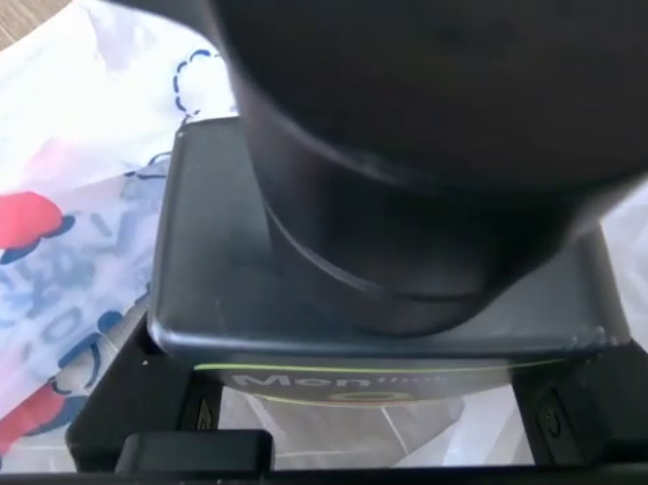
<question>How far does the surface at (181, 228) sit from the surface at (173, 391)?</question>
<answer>1.1 in</answer>
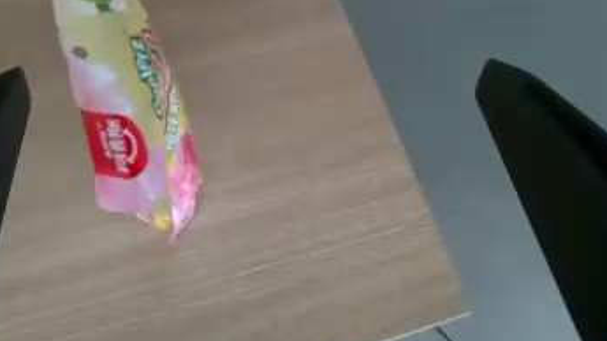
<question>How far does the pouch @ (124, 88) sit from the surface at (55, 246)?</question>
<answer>7.9 in</answer>
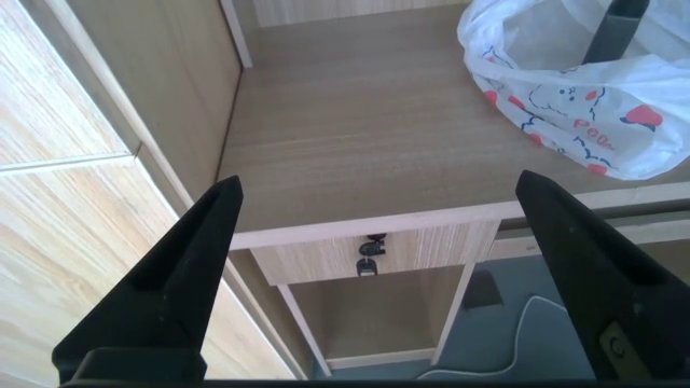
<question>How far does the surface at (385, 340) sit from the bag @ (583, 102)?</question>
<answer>25.9 in</answer>
